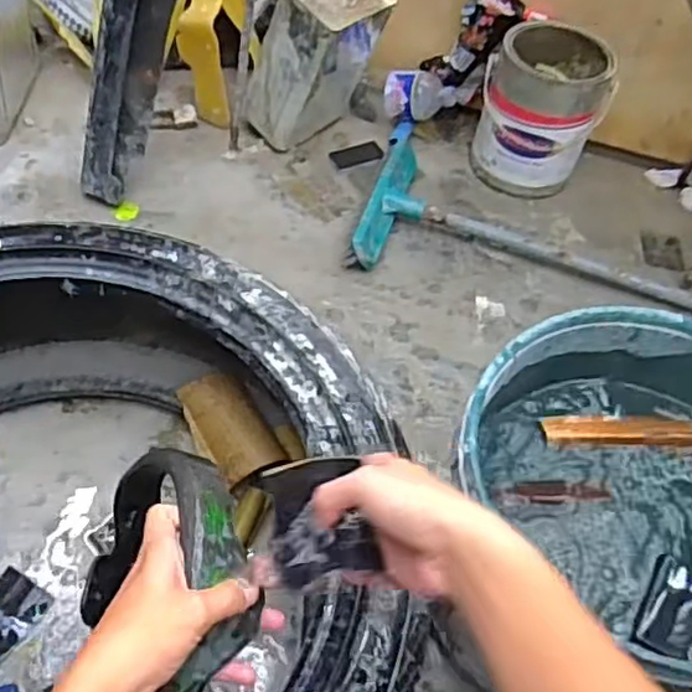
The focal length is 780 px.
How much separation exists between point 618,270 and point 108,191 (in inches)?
29.62

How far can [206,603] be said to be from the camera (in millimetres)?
433

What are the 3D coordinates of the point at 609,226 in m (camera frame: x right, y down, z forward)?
(0.406, -0.186, 1.264)

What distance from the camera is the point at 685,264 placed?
1228 millimetres

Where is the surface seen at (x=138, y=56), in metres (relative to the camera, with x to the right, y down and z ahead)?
(-0.285, -0.393, 1.047)

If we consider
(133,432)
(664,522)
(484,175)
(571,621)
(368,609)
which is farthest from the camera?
(484,175)

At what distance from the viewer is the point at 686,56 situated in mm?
1251

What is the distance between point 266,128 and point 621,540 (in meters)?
0.87

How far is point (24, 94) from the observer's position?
127.7 centimetres

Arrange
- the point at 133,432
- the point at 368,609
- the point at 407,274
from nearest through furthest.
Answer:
the point at 368,609, the point at 133,432, the point at 407,274

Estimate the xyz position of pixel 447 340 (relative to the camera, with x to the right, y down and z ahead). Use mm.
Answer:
(134, -7, 1078)

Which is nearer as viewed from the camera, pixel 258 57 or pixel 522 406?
pixel 522 406

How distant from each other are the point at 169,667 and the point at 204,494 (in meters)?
0.12

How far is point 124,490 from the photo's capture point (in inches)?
24.21

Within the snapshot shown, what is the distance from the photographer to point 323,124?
131.6cm

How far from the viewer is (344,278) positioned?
1.13 meters

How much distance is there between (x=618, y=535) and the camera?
0.69 m

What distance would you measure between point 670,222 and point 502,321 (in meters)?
0.36

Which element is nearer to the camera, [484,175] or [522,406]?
[522,406]

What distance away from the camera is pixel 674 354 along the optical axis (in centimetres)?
73.4

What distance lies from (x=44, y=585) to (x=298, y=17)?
823 millimetres

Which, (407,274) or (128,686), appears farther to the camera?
(407,274)

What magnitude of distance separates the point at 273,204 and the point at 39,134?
0.41m
